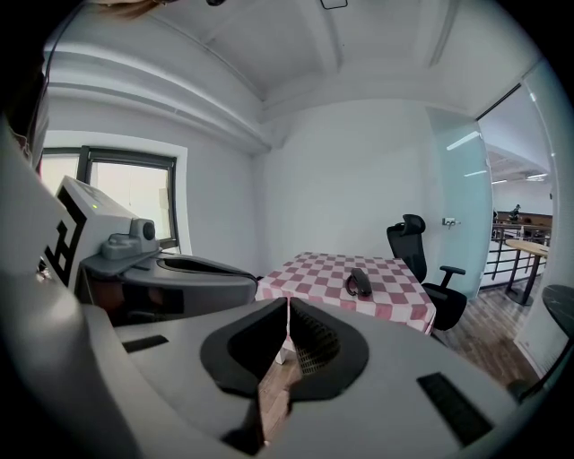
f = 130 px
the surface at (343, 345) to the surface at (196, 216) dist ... 1.427 m.
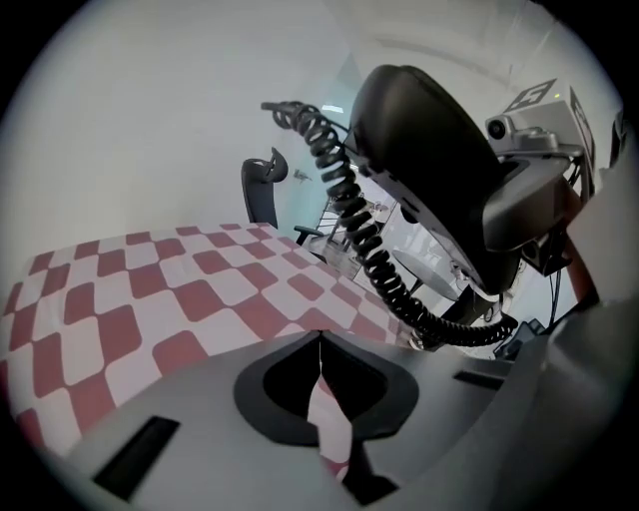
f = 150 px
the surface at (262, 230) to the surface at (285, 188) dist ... 0.934 m.
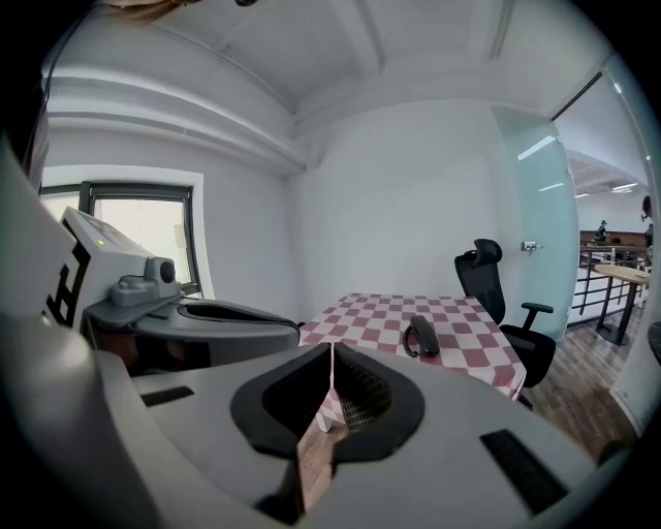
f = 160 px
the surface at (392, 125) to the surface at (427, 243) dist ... 1.187 m.
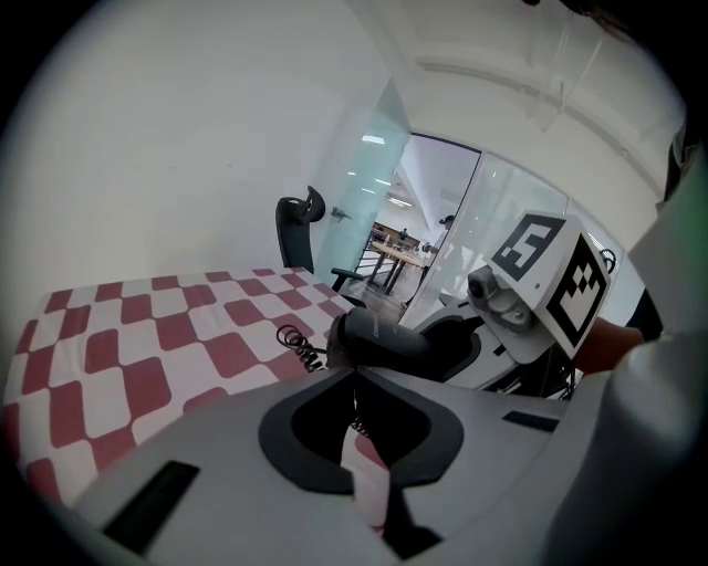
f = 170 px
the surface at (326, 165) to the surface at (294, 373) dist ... 1.331 m.
